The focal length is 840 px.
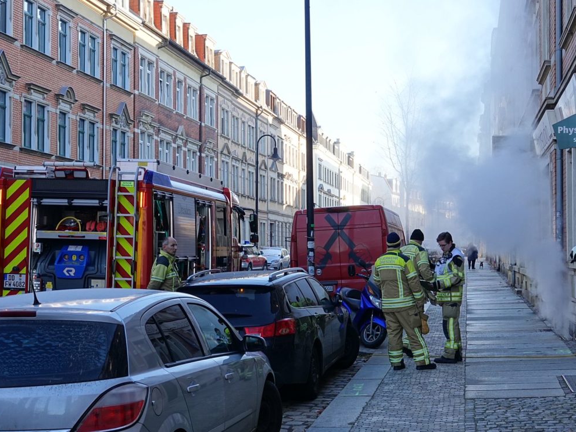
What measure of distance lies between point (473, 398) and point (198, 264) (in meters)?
7.54

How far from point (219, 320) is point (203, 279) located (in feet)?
9.54

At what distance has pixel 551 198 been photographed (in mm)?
17613

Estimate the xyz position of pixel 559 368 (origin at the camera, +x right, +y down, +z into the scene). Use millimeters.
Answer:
(3410, 1914, 10453)

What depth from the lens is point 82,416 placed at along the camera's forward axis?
4.16m

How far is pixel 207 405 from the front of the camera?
17.3 ft

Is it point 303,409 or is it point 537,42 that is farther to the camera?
point 537,42

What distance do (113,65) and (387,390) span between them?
2846 cm

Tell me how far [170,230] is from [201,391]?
8145mm

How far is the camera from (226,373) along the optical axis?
5.73m

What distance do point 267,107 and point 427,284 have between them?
5362cm

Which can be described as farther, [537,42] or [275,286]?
[537,42]

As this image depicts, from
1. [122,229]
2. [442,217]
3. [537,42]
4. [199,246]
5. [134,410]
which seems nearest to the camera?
[134,410]

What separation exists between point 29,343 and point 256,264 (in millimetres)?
32783

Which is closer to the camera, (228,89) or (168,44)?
(168,44)

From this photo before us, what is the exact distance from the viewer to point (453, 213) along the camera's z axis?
27294 mm

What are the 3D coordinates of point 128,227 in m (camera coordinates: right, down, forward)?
(-2.33, 0.16, 12.31)

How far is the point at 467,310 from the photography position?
20.4 m

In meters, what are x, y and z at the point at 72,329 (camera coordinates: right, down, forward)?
(-1.17, 0.62, 4.59)

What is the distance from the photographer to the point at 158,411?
14.7 feet

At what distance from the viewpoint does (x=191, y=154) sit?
4658 centimetres

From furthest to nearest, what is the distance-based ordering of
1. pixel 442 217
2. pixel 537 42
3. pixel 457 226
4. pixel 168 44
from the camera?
pixel 168 44
pixel 442 217
pixel 457 226
pixel 537 42

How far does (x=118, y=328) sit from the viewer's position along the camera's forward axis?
4611 millimetres
